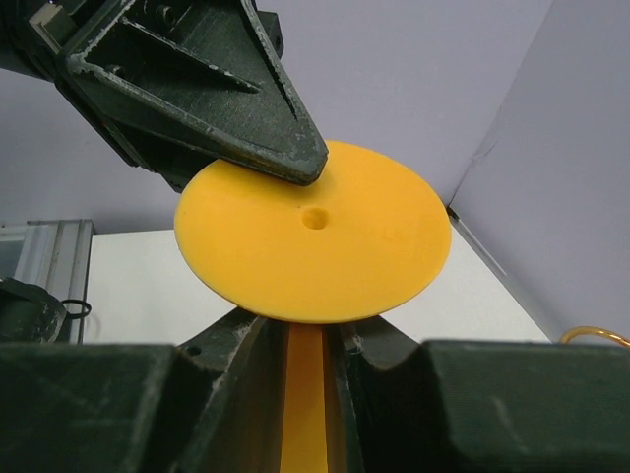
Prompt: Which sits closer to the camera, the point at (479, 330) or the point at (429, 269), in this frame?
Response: point at (429, 269)

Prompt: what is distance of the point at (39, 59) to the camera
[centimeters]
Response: 15.9

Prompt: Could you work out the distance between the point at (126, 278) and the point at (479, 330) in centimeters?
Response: 56.2

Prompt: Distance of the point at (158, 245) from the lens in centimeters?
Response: 63.3

